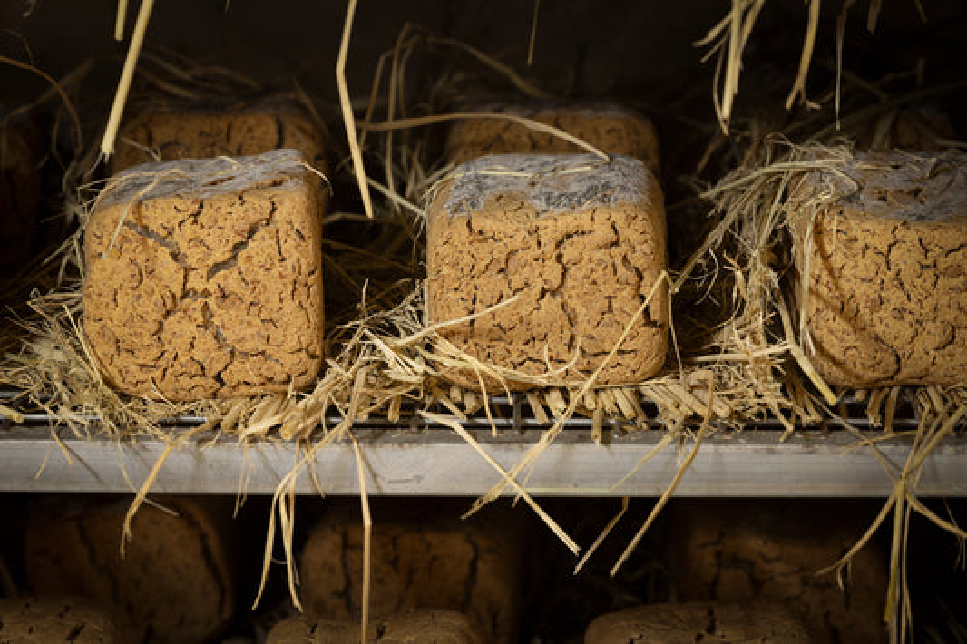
How much distance lies between point (x=249, y=274) and the fermented soybean brick @ (x=207, y=278), point to point (centimetres)? Round it. Number only.
Answer:
3
Estimate the distance between the camera and point (x=249, y=274). In centimetres, please. Round it. Number only.
Answer:
77
Say how far point (x=53, y=461) is from point (x=87, y=11). In centimetres, please. Round it. Number only.
Answer:
45
